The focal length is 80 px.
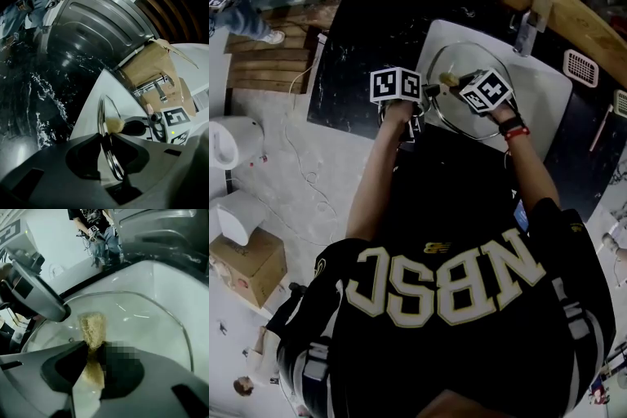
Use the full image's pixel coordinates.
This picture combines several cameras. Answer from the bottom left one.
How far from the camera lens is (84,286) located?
0.148 meters

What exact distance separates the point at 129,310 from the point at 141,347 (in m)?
0.088

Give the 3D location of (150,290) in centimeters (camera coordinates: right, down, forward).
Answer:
(11.6, -5.4, 17.4)

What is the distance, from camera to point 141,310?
17.9cm

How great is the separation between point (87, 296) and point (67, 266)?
1.968 m

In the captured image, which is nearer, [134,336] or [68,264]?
[134,336]

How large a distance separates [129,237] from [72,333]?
1.840ft

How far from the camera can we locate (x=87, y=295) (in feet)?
0.527

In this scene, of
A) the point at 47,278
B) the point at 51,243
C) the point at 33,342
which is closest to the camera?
the point at 33,342

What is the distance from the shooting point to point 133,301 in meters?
0.179

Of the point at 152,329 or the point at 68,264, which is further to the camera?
the point at 68,264

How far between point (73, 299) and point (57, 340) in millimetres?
105

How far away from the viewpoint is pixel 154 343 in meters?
0.158

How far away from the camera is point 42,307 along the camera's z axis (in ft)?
0.237

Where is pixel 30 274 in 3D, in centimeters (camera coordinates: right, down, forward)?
(-9.2, -4.8, 6.1)

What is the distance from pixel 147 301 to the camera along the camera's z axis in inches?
7.04

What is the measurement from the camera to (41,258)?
0.093 meters
